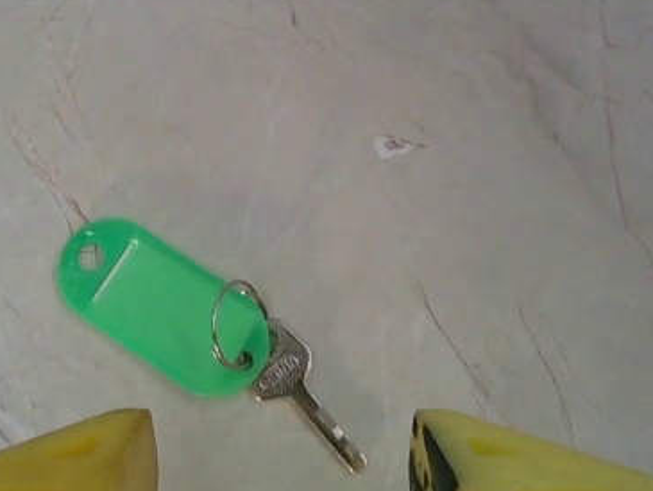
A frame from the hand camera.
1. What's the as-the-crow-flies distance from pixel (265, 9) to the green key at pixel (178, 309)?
Just about 7.4 cm.
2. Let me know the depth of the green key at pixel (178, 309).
Somewhere near 14.3 cm.
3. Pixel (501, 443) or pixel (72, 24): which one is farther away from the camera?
Pixel (72, 24), it's more distant.
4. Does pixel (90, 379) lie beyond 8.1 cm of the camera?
Yes.
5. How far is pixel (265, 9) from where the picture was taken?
Roughly 16.4 cm from the viewpoint.
